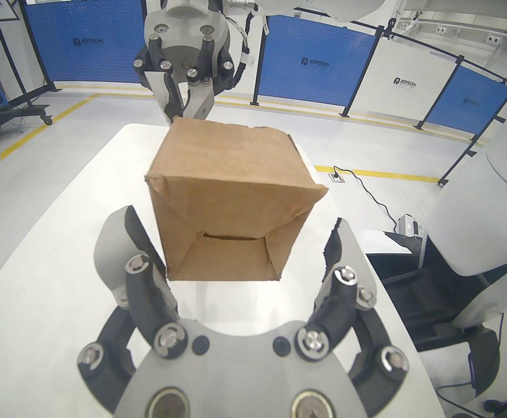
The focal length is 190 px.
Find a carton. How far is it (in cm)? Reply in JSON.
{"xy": [230, 190], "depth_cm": 8.2}
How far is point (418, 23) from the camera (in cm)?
272.0
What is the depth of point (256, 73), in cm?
257.2
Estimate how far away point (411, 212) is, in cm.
149.8
